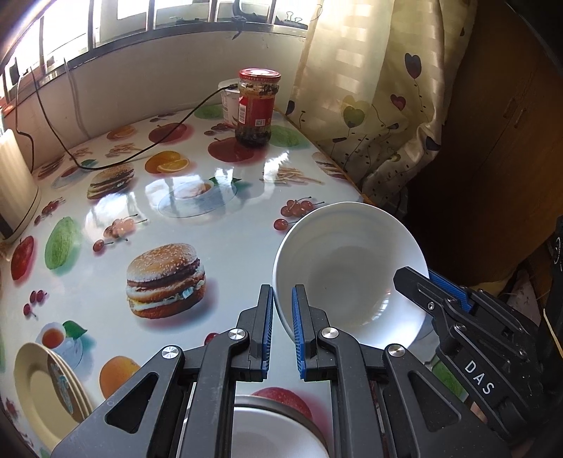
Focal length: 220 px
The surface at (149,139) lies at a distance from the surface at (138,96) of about 0.142 m.
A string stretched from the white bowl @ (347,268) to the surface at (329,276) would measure 0.015 m.
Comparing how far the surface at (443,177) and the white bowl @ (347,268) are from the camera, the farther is the surface at (443,177).
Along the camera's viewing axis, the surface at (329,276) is 0.151 m out.
